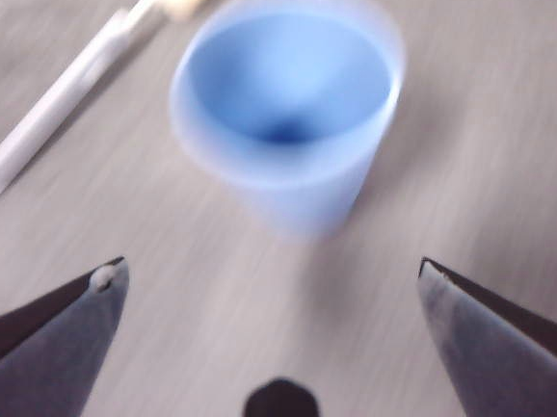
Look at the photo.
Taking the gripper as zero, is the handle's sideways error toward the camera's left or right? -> left
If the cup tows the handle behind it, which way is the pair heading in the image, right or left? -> right
